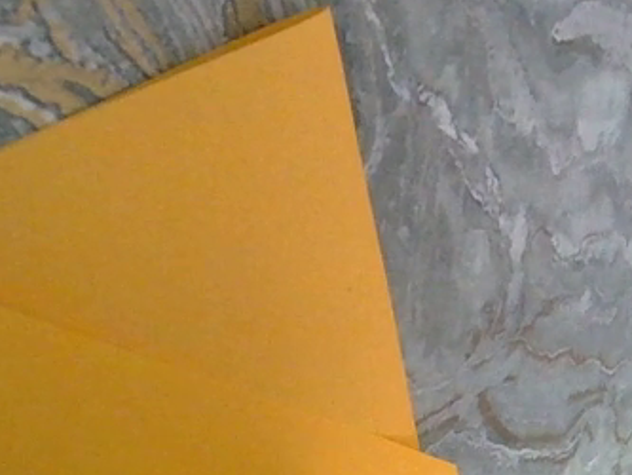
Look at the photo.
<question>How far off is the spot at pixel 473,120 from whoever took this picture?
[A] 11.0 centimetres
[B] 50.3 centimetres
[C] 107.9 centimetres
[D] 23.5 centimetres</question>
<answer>A</answer>
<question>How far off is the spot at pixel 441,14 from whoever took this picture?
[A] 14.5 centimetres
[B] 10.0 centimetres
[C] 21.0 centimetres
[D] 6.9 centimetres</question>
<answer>B</answer>
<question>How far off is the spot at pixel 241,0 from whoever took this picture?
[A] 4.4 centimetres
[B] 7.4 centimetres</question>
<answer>B</answer>
